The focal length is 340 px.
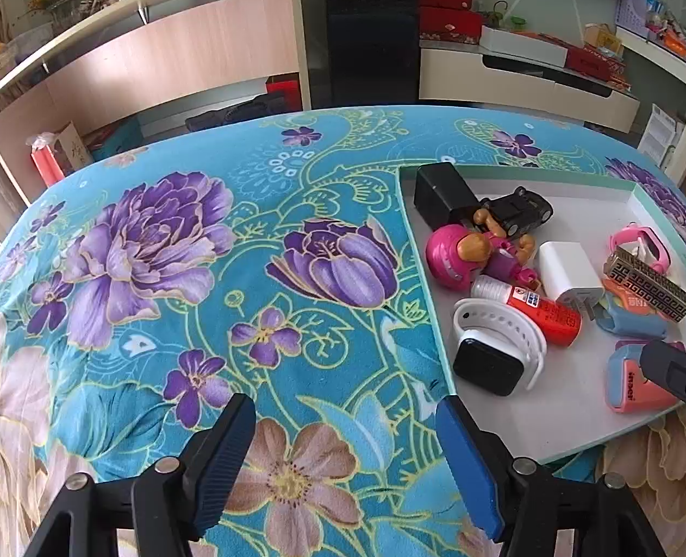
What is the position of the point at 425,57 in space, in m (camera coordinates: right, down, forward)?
(0.313, -0.858, 1.052)

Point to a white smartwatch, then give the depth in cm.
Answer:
[496,346], 15.0 cm

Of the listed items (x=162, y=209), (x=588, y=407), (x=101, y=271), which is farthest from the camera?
(x=162, y=209)

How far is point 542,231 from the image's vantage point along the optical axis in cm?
24.6

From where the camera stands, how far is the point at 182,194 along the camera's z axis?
30.5 centimetres

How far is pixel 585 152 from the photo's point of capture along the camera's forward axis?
335mm

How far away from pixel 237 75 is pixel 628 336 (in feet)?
4.909

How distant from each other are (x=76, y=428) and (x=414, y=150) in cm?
37.9

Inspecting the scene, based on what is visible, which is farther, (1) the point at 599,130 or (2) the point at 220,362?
(1) the point at 599,130

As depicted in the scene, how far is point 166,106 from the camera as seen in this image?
135.7 centimetres

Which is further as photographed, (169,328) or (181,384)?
(169,328)

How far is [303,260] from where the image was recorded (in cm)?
24.0

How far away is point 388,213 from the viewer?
0.270m

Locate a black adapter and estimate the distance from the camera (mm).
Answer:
[440, 194], 222 mm

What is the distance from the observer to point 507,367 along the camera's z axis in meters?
0.148

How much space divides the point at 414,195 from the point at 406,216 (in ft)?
0.167

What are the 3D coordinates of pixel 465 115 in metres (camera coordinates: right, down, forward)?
(0.157, -0.215, 0.377)

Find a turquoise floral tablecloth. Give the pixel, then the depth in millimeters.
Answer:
[163,275], 240 millimeters

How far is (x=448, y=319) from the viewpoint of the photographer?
7.80 inches

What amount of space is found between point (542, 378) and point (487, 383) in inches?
1.72
